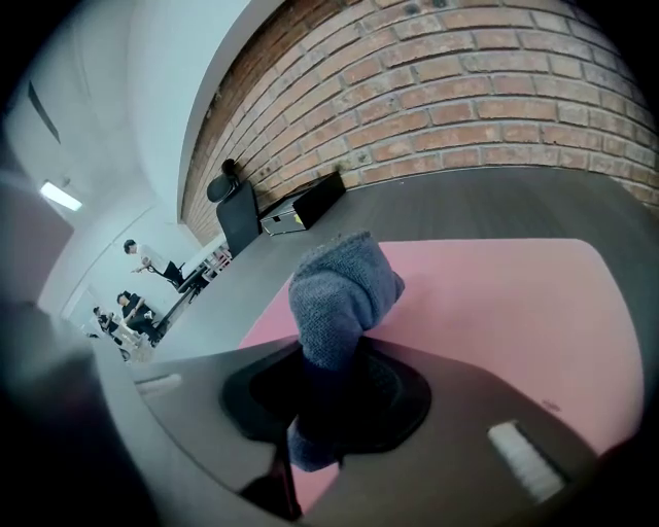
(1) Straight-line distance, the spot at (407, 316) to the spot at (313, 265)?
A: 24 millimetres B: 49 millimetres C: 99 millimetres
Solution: C
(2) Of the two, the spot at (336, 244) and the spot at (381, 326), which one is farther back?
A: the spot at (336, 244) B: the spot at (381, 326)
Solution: B
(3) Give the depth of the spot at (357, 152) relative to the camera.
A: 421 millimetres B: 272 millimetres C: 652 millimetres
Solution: A
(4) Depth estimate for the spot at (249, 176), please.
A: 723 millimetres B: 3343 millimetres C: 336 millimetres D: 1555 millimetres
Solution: A
